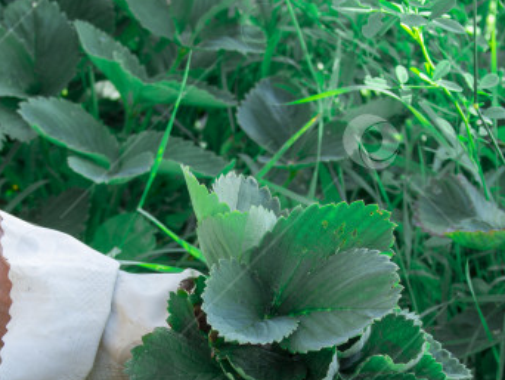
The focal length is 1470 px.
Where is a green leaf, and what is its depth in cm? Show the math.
Pixel: (307, 281)
Opposite edges: (208, 321), (389, 244)
Apparent size = sqrt((389 - 208)^2 + (321 - 244)^2) = 197 px
Physical size ≈ 10.2 cm
Distance from the camera = focal length * physical size / apparent size = 1470 * 10.2 / 197 = 76.1 cm
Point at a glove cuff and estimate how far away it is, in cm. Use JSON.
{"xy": [46, 317], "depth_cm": 88.5}
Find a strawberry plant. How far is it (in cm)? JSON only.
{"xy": [309, 346], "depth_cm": 75.4}
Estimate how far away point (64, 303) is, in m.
0.888
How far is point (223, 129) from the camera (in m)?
1.174
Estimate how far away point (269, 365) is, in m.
0.779
